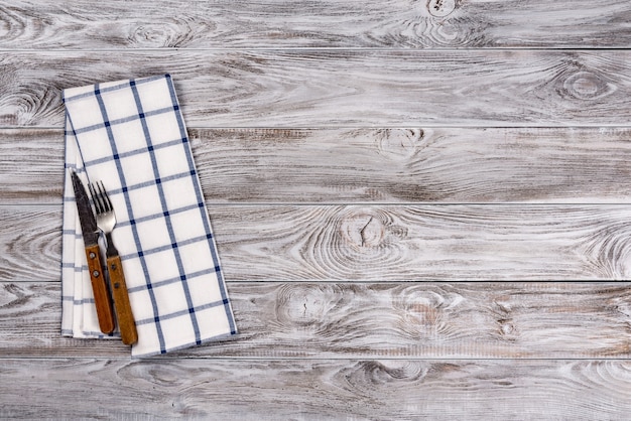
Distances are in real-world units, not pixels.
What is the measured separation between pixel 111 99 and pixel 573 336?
0.68 meters

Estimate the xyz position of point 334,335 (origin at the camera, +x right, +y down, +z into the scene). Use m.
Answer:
(0.03, 0.17, 0.73)

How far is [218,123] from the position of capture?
0.72m

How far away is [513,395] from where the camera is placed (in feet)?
2.40

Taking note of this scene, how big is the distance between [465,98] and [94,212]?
0.50m

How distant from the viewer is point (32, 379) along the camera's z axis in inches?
29.0

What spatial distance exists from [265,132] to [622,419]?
61 cm

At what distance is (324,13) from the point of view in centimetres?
71

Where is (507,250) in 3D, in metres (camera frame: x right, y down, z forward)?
(0.25, 0.05, 0.72)

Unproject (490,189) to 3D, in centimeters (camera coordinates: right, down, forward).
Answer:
(23, -3, 72)

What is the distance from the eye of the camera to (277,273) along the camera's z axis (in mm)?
729

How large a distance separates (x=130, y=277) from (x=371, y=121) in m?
0.37

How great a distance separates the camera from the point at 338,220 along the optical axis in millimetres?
723

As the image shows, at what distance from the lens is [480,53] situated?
2.33 ft

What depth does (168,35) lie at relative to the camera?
71cm

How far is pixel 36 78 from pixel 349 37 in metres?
0.41

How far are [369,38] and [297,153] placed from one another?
0.18 metres

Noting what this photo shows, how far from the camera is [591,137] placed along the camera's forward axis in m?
0.71
